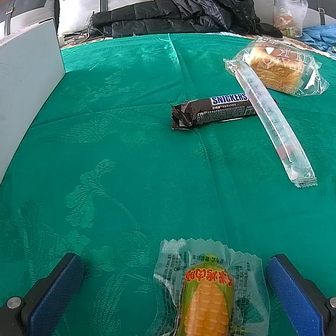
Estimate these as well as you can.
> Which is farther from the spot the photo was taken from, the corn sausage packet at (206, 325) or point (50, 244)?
point (50, 244)
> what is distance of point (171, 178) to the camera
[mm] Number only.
144
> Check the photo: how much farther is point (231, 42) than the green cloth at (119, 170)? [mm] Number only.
246
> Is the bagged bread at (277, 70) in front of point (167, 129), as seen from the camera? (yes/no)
no
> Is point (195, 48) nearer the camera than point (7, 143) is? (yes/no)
no
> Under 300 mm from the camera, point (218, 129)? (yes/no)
yes
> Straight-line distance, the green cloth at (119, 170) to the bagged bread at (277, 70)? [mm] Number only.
215
